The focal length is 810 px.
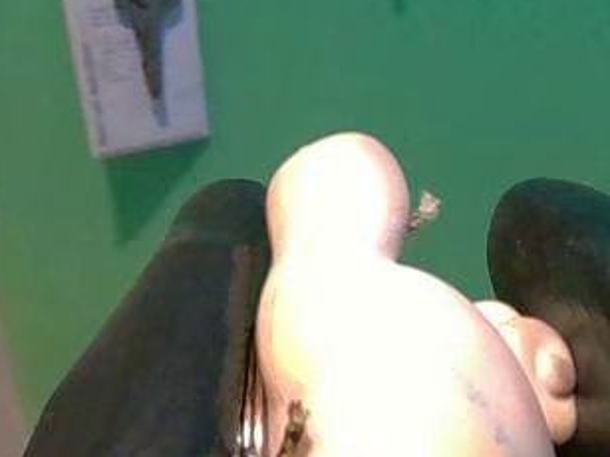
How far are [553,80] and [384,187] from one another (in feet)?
0.977

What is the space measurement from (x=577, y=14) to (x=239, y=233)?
296 millimetres

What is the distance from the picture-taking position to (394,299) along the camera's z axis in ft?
0.227

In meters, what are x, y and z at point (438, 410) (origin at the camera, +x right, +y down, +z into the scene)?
(0.010, 0.014, 0.062)

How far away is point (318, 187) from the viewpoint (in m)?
0.080

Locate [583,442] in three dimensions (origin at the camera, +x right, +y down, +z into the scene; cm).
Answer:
(2.4, 1.9, 7.2)

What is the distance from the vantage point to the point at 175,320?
0.224 ft

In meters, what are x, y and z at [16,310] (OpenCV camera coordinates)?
(-0.144, 0.041, 0.417)

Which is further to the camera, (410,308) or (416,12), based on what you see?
(416,12)

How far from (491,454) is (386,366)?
1.0 centimetres

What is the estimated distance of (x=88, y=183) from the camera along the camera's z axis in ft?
1.231

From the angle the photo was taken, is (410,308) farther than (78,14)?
No

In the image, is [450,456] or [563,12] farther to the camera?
[563,12]

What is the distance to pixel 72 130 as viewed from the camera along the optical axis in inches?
14.13

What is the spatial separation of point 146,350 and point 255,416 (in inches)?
0.41

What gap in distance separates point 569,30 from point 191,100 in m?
0.166

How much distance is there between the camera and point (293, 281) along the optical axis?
7.3cm

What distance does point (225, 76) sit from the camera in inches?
13.70

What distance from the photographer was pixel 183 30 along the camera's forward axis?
330mm

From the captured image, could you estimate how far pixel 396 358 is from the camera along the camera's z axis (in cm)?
6.5
